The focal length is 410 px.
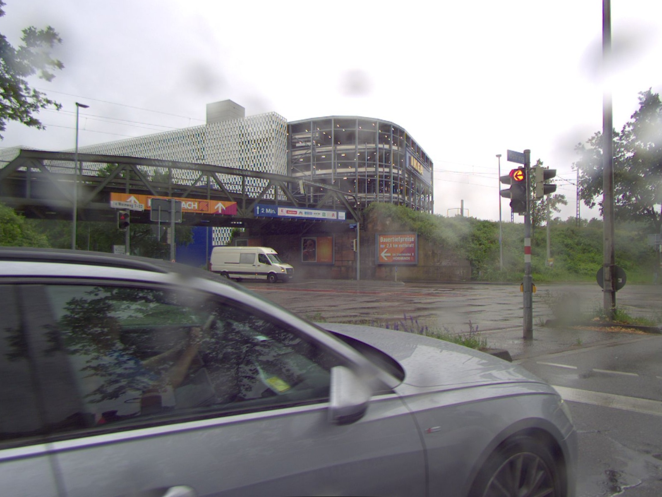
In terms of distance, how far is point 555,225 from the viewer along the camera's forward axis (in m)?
53.0

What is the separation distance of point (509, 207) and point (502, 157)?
93 cm

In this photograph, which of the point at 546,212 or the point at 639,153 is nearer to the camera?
the point at 546,212

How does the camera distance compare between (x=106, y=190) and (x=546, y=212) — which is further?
(x=546, y=212)

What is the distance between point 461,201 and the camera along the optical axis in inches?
1805

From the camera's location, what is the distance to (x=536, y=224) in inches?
1728

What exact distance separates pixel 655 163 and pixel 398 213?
3311cm

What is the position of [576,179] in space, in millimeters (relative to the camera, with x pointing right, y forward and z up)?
(34834, 57621, 9431)

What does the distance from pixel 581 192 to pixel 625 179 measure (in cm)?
512

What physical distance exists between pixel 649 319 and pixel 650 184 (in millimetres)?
50949

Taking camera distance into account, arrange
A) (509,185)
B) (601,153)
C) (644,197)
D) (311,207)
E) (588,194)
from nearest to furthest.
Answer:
(509,185) < (601,153) < (311,207) < (644,197) < (588,194)

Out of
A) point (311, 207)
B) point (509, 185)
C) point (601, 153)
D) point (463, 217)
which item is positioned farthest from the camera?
point (463, 217)

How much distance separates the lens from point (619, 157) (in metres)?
53.5

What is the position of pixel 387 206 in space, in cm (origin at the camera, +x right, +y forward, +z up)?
(535, 3833, 380)

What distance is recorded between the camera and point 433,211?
43442mm

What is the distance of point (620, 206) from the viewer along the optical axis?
52034 millimetres

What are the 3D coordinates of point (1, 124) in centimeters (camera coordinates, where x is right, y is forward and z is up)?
(-1075, 1344, 390)

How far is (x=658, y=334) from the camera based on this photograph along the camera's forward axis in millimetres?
7975

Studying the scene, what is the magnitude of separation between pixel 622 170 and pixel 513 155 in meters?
50.1

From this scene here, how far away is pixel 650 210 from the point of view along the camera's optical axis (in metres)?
49.6

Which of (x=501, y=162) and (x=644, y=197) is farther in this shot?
(x=644, y=197)

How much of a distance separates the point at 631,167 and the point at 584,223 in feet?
38.1

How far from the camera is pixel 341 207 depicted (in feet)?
126
